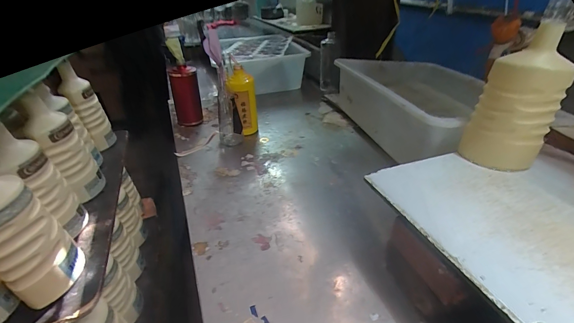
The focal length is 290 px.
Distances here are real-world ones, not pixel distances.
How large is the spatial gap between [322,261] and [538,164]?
41.4 centimetres

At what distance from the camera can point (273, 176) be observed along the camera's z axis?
69.6cm

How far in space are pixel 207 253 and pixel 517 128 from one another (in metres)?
0.547

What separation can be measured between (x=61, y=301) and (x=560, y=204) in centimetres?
73.8

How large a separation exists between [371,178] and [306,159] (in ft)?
0.949

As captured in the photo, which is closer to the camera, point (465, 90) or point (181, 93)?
point (181, 93)

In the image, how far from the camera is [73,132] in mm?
524

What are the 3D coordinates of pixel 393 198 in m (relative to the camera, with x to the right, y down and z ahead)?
(0.164, 0.057, 0.439)

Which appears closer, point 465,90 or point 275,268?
point 275,268

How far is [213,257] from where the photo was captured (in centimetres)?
49.7

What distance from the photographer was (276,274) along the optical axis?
46.8 centimetres

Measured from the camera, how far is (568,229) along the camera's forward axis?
0.373 meters

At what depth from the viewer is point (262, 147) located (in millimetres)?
803

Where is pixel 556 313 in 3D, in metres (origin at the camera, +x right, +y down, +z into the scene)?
(0.266, 0.150, 0.282)

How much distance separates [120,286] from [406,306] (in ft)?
1.854

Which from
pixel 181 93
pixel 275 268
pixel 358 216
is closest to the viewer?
pixel 275 268

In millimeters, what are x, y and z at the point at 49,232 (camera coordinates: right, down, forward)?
(-328, 99, 395)

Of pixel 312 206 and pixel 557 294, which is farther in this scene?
pixel 312 206

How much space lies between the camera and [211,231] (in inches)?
21.53

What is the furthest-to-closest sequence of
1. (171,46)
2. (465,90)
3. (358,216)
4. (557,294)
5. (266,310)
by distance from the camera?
(465,90) > (171,46) > (358,216) > (266,310) > (557,294)

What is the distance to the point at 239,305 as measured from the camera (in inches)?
16.60

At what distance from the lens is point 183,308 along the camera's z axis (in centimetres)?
94.7

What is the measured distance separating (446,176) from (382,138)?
0.907 ft
